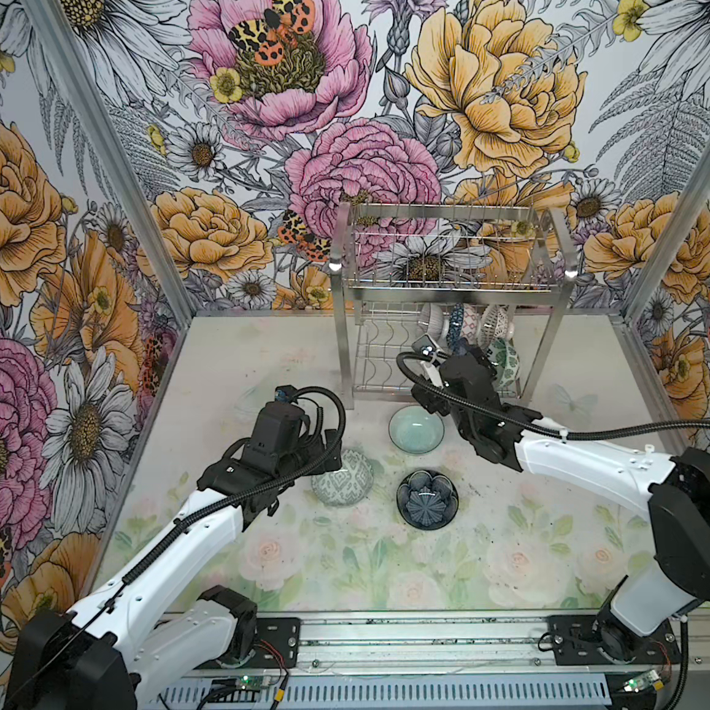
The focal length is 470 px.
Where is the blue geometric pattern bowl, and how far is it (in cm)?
(457, 315), 114.4 cm
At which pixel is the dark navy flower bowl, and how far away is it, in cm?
(427, 499), 89.8 cm
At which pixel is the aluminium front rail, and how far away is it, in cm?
(331, 642), 76.5 cm
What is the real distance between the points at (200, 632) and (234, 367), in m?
0.637
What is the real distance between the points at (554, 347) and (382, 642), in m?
0.588
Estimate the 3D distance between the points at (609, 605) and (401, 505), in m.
0.360
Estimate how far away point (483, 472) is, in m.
0.955
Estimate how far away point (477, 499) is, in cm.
91.7
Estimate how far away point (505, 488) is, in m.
0.922
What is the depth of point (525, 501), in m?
0.911
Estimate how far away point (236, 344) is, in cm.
114.7
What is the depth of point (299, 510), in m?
0.892
